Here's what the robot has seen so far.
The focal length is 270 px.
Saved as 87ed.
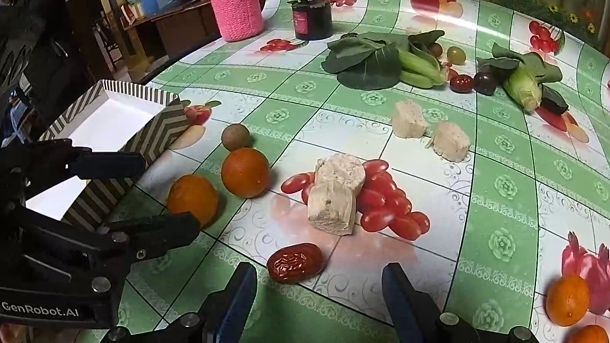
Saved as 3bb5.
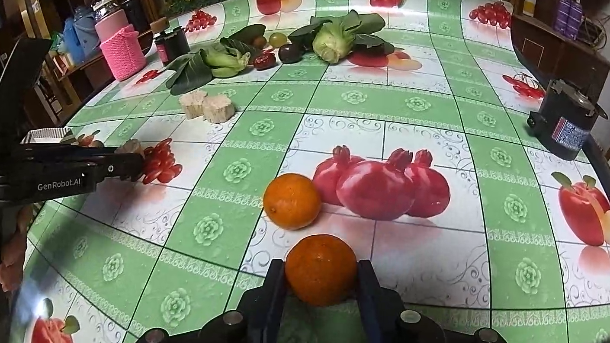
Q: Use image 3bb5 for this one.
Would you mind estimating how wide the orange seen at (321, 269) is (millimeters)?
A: 31mm.
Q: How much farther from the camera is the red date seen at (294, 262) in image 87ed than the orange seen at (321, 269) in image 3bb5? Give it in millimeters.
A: 22mm.
